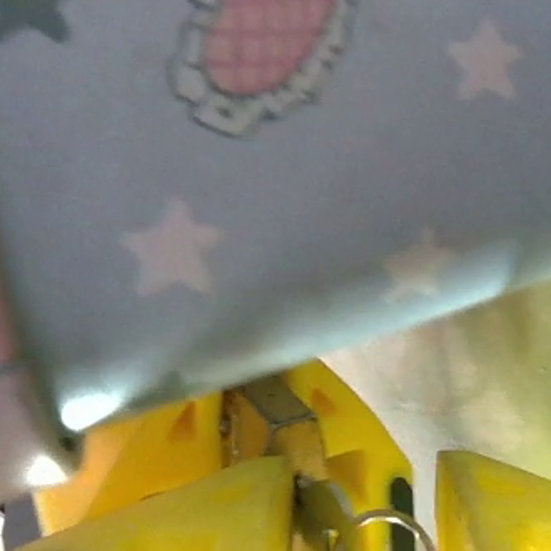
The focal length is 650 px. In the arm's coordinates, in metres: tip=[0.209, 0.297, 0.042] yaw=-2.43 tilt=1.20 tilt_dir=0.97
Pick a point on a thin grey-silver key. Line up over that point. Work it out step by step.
Thin grey-silver key: pixel (313, 506)
Where the gripper would land: (543, 414)
Error right in the picture ≈ 0.000 m
Error up in the picture ≈ 0.000 m
Picture right, in the arm's axes = (cos(yaw), sin(yaw)) = (cos(-2.43), sin(-2.43)) = (-0.757, -0.653)
Picture up, in the arm's axes = (-sin(yaw), cos(yaw)) = (0.653, -0.757)
Move = error right * picture right + error up * picture up = 0.000 * (-0.757, -0.653) + 0.000 * (0.653, -0.757) = (0.000, 0.000) m
New position = tip + move = (0.209, 0.297) + (0.000, 0.000) = (0.209, 0.297) m
Length of the move = sqrt(0.000^2 + 0.000^2) = 0.000 m
Lined up before the move (within 0.02 m)? 0.000 < 0.02, so yes
